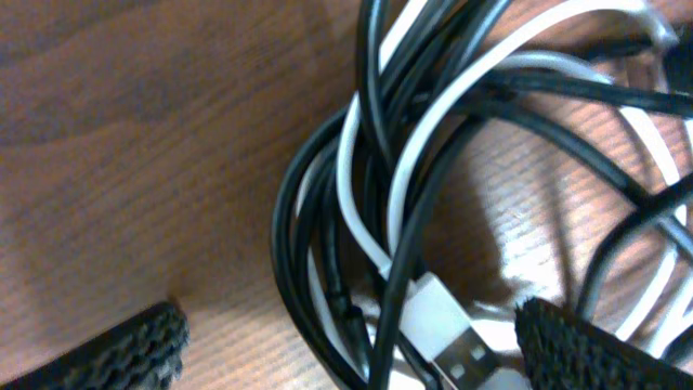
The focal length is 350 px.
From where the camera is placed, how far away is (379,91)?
7.7 cm

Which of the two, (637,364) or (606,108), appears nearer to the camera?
(637,364)

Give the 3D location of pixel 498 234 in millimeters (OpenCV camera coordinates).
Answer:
(43, 11, 100)

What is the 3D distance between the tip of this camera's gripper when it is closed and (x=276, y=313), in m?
0.021

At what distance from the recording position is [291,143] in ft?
0.290

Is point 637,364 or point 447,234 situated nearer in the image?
point 637,364

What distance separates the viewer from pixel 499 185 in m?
0.096

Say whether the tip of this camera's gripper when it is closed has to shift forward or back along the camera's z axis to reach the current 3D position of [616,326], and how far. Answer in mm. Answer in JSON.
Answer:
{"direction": "forward", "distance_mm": 18}

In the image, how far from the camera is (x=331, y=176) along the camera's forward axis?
0.086m

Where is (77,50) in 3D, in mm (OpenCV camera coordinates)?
(-61, -33, 79)

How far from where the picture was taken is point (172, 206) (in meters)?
0.090

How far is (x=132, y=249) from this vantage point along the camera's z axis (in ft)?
0.303

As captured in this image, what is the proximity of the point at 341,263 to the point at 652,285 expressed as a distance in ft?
0.325

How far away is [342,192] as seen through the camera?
79mm

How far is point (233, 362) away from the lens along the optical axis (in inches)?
4.10

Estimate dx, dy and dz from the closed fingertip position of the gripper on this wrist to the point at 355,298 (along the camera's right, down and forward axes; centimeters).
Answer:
(0.3, -0.4, 0.5)

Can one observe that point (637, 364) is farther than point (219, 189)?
No

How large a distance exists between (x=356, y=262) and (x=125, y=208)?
6.2 cm

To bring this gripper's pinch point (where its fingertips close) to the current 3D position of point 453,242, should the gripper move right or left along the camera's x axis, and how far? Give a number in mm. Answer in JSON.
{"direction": "right", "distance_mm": 30}

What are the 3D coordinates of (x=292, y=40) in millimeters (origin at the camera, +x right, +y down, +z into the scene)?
(-13, -36, 82)

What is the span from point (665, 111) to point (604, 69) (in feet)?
0.067

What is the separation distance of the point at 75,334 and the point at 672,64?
0.173m

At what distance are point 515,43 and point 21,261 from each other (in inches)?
5.17

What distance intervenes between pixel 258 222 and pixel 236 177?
1.3 centimetres

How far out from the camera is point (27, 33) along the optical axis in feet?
0.252
